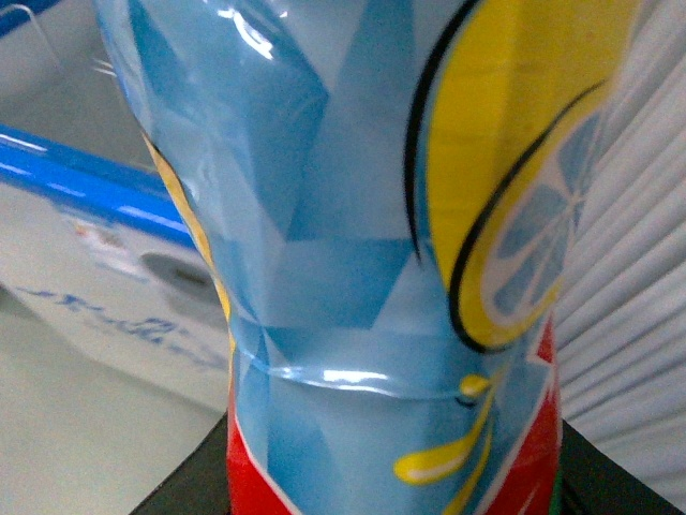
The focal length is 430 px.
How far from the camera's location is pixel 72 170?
0.341 meters

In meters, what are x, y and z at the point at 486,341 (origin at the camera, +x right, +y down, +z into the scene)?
(0.021, 0.012, 0.064)

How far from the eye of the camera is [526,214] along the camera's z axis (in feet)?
0.187

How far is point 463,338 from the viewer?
61 millimetres

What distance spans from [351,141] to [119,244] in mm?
385

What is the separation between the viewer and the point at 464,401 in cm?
6.3

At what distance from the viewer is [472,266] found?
5.7 cm

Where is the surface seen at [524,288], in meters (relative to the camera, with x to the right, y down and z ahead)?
(0.029, 0.004, 0.068)

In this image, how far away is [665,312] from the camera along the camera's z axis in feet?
1.332

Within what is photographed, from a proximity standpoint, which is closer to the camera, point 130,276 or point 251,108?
point 251,108

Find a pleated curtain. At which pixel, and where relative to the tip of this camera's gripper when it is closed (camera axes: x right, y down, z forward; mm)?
(632,269), offset (308, -15, 361)

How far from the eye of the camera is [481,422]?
6.6 cm

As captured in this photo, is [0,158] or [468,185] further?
[0,158]

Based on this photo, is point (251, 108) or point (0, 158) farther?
point (0, 158)

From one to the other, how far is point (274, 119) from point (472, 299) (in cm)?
3.5

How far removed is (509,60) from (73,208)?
0.386m

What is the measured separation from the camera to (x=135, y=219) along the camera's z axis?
33.5 centimetres

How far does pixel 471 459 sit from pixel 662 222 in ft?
1.586

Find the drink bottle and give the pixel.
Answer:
(354, 247)
